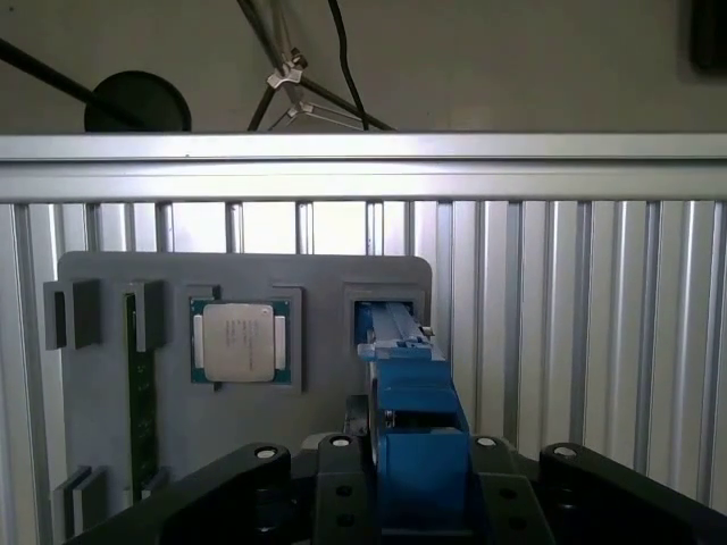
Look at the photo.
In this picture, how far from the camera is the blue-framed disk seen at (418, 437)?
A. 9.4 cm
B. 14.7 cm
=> A. 9.4 cm
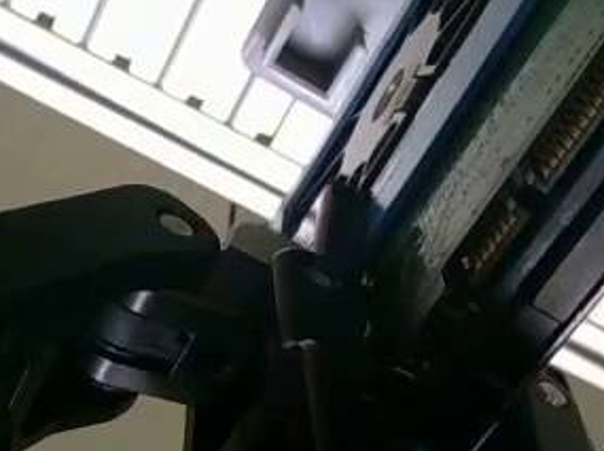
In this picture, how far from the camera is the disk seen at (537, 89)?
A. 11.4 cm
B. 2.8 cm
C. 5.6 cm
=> A. 11.4 cm
